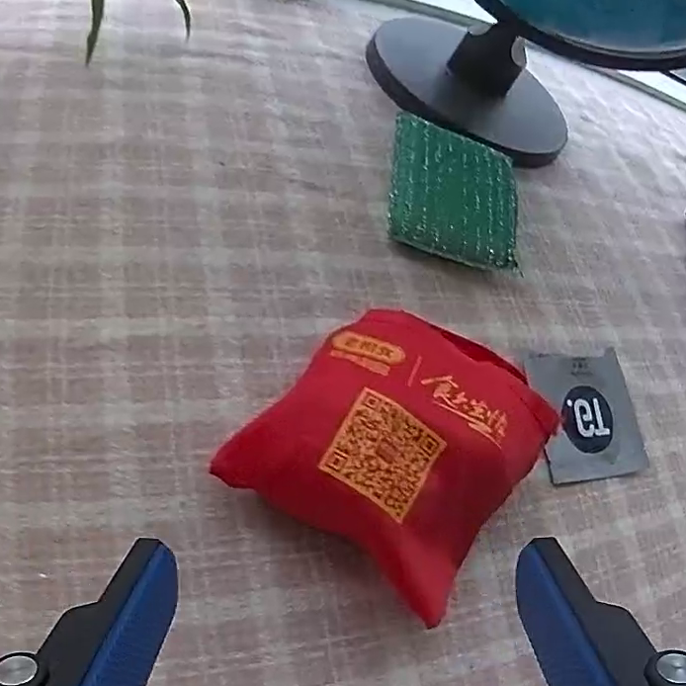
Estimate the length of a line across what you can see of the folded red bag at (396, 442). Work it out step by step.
Actual size ≈ 9.3 cm
Edge pixels: (299, 374), (495, 512)
Size in pixels = √((495 − 299)² + (512 − 374)²) = 240 px
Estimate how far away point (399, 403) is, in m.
0.221
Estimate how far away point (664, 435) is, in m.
0.343
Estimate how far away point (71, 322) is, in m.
0.238
